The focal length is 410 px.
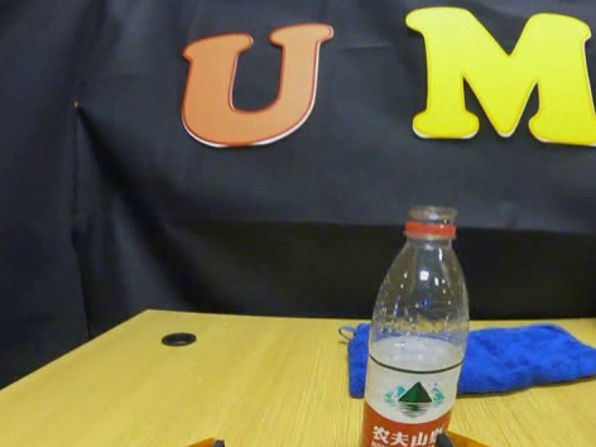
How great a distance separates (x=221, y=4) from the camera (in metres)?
0.721

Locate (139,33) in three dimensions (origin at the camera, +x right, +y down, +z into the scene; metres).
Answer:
(-0.354, -0.490, 0.759)

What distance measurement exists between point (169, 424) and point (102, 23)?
3.102 feet

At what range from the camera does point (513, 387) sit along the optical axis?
0.338m

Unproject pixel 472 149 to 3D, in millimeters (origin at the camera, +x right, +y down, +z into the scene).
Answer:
(268, -139, 581)

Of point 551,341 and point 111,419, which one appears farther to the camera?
point 551,341

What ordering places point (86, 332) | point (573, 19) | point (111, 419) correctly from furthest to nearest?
point (86, 332) → point (573, 19) → point (111, 419)

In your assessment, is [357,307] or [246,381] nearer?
[246,381]

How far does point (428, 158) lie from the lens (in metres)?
0.594

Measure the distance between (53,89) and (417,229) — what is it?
0.857 m

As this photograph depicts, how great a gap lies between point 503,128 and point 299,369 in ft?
1.679

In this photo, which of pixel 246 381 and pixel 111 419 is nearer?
pixel 111 419

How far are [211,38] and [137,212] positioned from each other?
0.413 metres

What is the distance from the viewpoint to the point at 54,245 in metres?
0.724

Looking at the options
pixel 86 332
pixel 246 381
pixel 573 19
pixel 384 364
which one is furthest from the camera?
pixel 86 332

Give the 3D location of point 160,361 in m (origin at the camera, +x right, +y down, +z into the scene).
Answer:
(-0.173, 0.186, 0.449)

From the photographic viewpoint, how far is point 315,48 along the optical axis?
2.129 feet

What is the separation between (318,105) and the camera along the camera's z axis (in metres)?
0.637

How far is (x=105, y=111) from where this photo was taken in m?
0.745

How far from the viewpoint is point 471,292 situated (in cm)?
58.6

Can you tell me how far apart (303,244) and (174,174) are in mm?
277

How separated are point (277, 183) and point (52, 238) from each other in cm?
48.4

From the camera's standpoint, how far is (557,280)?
567 millimetres
